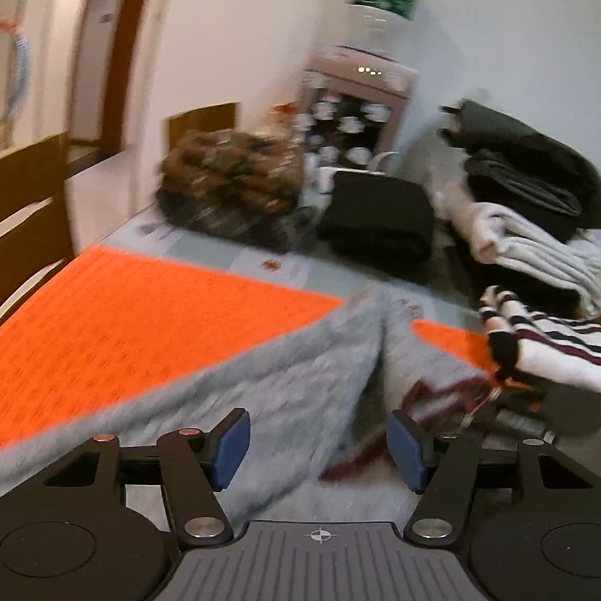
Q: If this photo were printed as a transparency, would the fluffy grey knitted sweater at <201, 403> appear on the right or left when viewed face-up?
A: left
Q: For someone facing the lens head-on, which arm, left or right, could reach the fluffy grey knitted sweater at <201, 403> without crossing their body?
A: right
